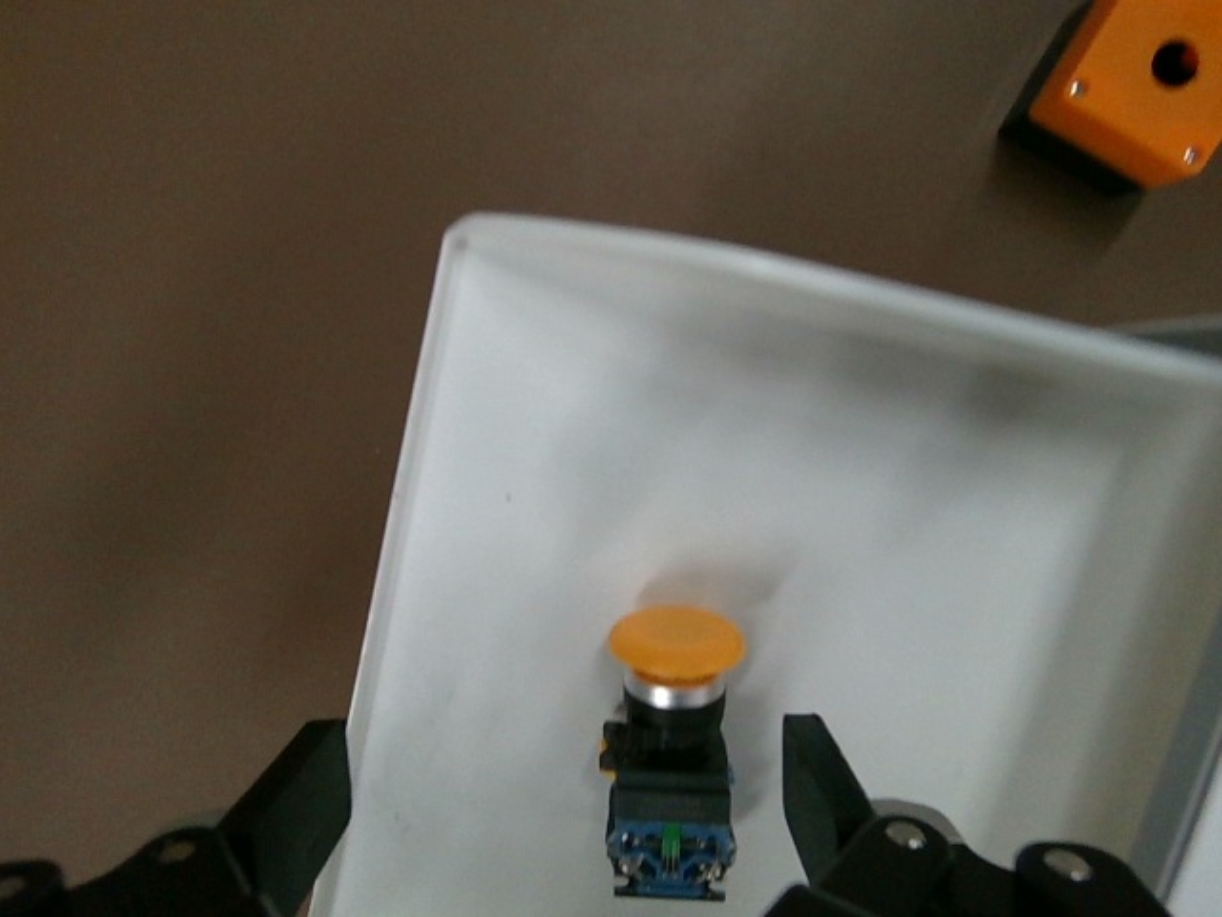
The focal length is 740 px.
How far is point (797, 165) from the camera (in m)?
0.41
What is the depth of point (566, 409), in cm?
23.1
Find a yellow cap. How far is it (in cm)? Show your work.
Location: (676, 644)
Edges: (610, 645), (745, 645)
Apparent span = 745 − 610 = 135 px
Real span ≈ 4.2 cm
Depth = focal length × real span / apparent span = 740 × 4.2 / 135 = 23.0 cm
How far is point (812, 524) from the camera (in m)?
0.24
